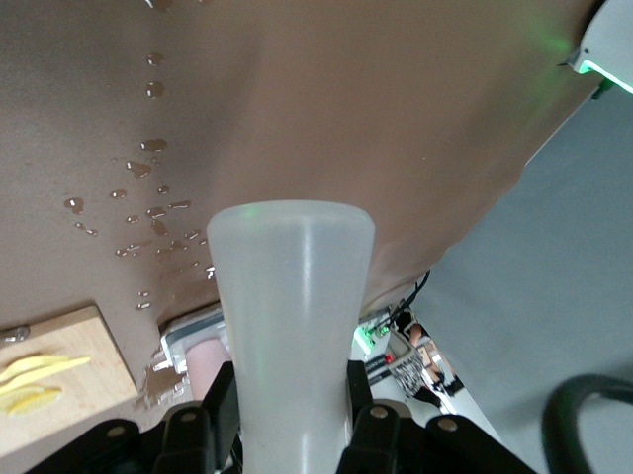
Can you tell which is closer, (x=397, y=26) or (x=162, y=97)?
(x=162, y=97)

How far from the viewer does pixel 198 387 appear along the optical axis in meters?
0.53

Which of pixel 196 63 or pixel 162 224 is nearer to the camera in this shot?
pixel 196 63

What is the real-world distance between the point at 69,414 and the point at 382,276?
2.161 ft

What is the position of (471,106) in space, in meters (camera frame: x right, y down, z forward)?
(0.196, -0.170, 0.488)

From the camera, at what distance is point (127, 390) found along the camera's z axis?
2.031 feet

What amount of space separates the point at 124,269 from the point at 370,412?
0.35 meters

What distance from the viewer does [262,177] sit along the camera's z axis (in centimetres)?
38.9

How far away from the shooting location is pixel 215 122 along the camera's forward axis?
303 mm

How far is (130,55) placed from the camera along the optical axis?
22.9 cm

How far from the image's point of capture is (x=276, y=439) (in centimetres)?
13.1

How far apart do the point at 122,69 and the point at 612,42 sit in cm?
52.0

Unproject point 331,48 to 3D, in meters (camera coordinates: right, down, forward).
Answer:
(0.010, -0.151, 0.303)

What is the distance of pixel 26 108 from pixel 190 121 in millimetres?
101

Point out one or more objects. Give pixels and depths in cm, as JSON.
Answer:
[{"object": "held sauce", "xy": [293, 325], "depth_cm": 12.8}]

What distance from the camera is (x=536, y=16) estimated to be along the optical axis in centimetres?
40.6

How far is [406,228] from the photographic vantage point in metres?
0.74

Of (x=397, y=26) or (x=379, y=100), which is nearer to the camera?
(x=397, y=26)
